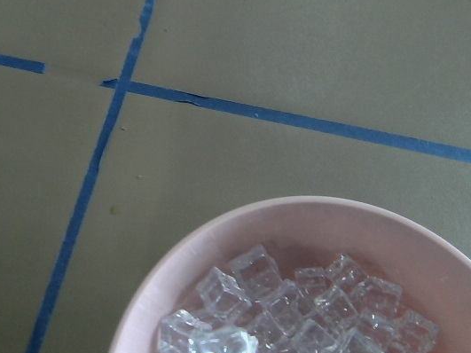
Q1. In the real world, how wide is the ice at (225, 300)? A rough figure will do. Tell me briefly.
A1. It measures about 3 cm.

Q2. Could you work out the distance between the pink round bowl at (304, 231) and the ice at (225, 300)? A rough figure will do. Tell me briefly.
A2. Somewhere around 7 cm.

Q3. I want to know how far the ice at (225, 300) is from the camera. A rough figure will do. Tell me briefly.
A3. Somewhere near 25 cm.

